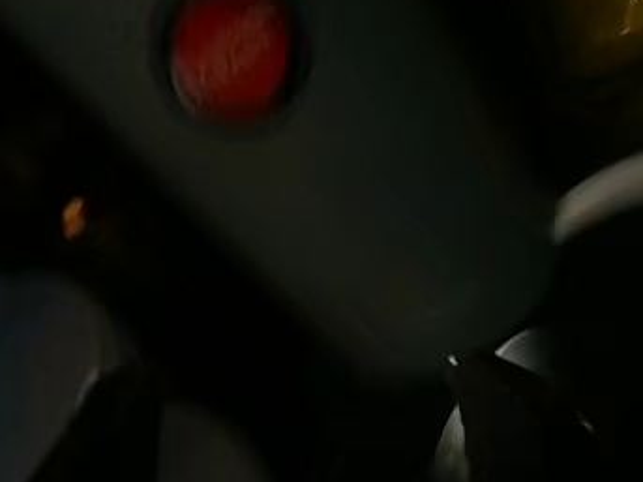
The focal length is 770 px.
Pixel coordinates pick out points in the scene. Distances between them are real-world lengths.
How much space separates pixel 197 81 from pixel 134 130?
0.028 meters

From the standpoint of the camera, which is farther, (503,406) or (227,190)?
(227,190)

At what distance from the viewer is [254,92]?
0.718 ft

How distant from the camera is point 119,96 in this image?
220mm

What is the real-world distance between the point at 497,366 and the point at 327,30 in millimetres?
143

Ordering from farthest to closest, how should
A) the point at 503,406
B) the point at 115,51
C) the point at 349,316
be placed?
1. the point at 349,316
2. the point at 115,51
3. the point at 503,406

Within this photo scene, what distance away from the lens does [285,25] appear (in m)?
0.215

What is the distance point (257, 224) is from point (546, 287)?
12.8cm

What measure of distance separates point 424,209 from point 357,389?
0.104 m

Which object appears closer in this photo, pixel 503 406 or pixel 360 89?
pixel 503 406

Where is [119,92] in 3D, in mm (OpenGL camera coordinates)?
(-59, 43, -219)

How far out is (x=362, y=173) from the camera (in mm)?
246

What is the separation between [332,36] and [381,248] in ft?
0.248

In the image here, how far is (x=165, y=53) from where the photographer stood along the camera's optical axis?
0.211m

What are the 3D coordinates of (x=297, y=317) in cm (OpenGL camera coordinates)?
(-1.0, -3.0, -29.1)

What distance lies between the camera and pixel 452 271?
0.916 feet

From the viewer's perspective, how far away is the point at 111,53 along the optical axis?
0.212 meters

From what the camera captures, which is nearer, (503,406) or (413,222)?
(503,406)

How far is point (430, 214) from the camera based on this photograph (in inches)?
10.47

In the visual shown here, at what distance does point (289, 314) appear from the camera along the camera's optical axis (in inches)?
11.49

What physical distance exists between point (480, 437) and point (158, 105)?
151 mm

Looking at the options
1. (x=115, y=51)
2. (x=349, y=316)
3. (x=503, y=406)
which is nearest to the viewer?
(x=503, y=406)

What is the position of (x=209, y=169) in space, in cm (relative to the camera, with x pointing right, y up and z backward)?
(-3.5, 2.2, -23.4)
